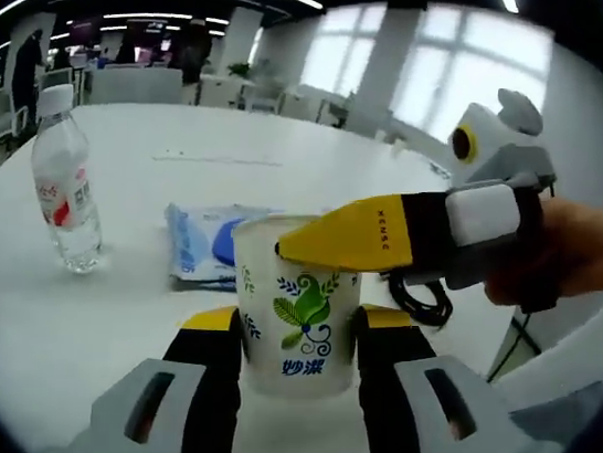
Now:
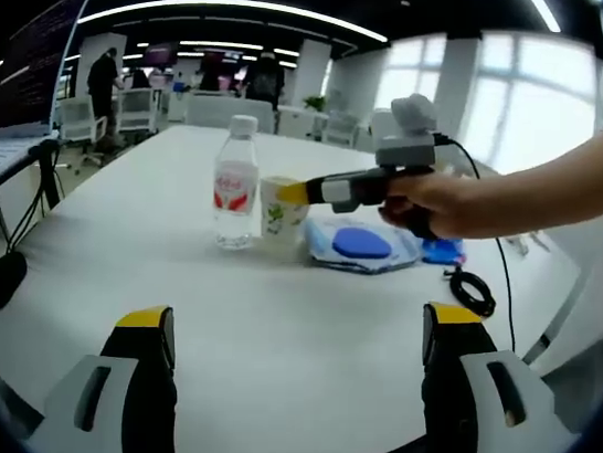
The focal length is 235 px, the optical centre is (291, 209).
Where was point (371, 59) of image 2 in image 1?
[303, 26]
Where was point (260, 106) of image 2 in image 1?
[172, 75]
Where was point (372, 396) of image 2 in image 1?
out of view
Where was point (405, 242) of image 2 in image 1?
hidden
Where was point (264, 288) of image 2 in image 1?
[113, 331]
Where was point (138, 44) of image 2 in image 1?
[67, 22]
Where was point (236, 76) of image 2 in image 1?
[161, 47]
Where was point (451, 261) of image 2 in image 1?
hidden
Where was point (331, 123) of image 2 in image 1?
[256, 90]
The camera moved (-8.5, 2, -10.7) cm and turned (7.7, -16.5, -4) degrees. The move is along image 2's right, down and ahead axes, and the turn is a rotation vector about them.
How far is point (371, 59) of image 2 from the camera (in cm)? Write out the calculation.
Same point in image 1: (303, 26)
Lens distortion: too large to triangulate
Depth ≈ 416.6 cm
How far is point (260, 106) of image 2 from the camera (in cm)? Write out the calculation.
Same point in image 1: (172, 75)
Lens distortion: too large to triangulate
Depth ≈ 116.9 cm
